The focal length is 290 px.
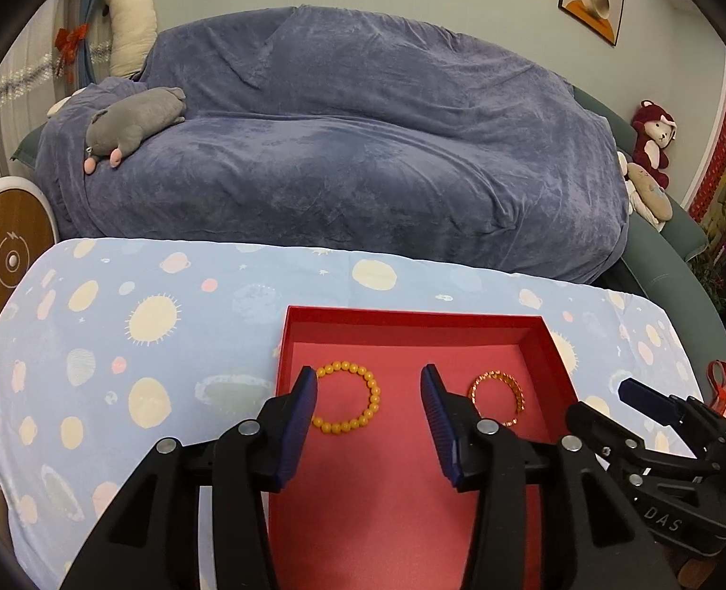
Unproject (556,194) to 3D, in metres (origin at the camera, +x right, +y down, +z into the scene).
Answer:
(0.637, -0.334, 0.770)

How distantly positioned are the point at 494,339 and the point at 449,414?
21.2 centimetres

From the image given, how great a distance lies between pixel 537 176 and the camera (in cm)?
81.5

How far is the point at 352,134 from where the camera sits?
76.3 centimetres

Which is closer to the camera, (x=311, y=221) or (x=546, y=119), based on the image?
(x=311, y=221)

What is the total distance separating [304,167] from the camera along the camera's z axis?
0.664 m

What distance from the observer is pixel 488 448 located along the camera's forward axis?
0.068 meters

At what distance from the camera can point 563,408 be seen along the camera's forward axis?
202 millimetres

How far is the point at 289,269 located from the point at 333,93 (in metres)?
0.879

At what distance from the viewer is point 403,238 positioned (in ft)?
2.564

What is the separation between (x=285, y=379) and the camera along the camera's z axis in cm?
20.4

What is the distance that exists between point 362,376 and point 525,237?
76.8cm

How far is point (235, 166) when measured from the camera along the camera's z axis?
0.642 metres

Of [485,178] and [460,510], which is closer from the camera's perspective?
[460,510]

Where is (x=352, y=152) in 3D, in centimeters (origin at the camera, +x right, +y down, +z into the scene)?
(-2.7, -37.1, 69.8)

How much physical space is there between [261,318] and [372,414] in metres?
0.138

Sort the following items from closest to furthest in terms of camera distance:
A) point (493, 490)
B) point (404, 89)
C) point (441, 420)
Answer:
point (493, 490) < point (441, 420) < point (404, 89)

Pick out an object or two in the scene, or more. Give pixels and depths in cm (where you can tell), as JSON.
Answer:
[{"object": "gold cuff bangle", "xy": [497, 398]}, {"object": "grey plush", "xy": [135, 121]}, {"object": "yellow bead bracelet", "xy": [349, 398]}, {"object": "red tray", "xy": [414, 317], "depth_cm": 23.7}, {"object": "blue-covered sofa", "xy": [358, 144], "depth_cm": 72.7}]
